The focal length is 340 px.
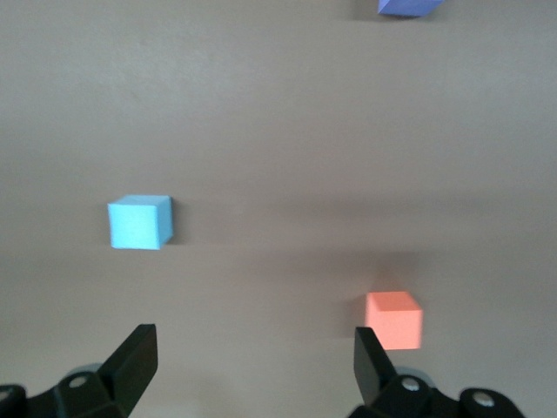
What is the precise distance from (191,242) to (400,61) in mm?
387

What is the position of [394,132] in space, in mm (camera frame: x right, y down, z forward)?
(159, -108, 468)

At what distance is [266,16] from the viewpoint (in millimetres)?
430

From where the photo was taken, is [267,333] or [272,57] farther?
[267,333]

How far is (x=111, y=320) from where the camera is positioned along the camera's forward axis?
0.533 metres

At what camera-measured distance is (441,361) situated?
563mm

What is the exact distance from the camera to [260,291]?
1.722ft

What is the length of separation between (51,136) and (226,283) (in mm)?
323

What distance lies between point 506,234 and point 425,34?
31.6 cm

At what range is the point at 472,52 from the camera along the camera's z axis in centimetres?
44.4

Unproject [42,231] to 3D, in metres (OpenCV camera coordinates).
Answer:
(-0.354, 0.031, 0.495)

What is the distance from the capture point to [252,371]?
0.562 metres

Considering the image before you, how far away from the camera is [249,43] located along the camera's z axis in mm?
437

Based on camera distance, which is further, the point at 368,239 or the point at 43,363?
the point at 43,363

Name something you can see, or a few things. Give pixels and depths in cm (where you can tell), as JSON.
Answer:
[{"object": "purple block", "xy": [410, 8]}, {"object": "blue block", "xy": [139, 222], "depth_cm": 43.2}, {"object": "orange block", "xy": [393, 320], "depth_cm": 47.7}]

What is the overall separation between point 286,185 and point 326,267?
14.3 centimetres

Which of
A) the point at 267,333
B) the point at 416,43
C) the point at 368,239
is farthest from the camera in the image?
the point at 267,333

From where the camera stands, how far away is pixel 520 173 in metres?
0.485
